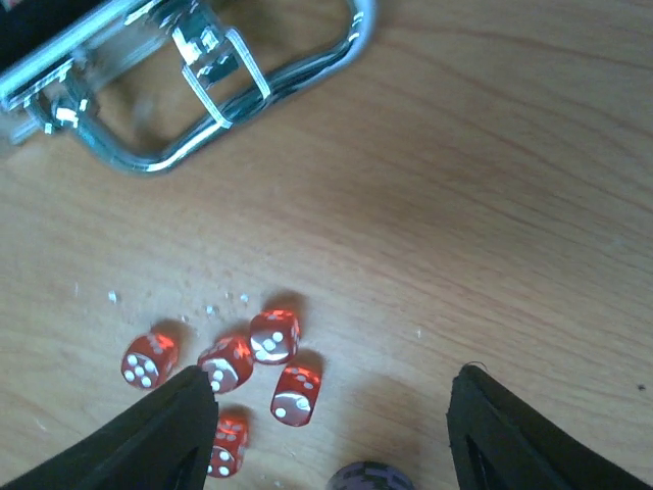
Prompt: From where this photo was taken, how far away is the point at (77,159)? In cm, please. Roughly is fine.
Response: I'd say 15 centimetres.

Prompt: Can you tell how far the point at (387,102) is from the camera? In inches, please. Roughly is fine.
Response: Somewhere near 5 inches.

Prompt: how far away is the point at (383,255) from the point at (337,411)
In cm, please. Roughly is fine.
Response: They're about 7 centimetres apart.

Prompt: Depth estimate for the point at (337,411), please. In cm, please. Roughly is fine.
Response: I'd estimate 16 centimetres.

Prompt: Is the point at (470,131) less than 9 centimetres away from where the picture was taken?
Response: no

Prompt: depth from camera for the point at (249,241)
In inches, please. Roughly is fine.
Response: Looks like 6 inches.

